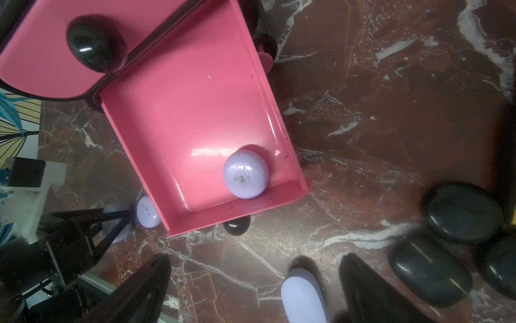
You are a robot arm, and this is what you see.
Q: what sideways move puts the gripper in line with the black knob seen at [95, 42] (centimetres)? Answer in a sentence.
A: Lining my fingers up with the black knob seen at [95, 42] takes a sideways move of 9.7 cm left.
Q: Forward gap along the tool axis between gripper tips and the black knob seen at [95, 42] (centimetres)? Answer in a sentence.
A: The approach-axis offset between the TCP and the black knob seen at [95, 42] is 6.5 cm.
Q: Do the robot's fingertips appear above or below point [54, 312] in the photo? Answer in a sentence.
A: In the photo, the robot's fingertips are above point [54, 312].
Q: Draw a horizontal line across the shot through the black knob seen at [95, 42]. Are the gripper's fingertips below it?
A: Yes.
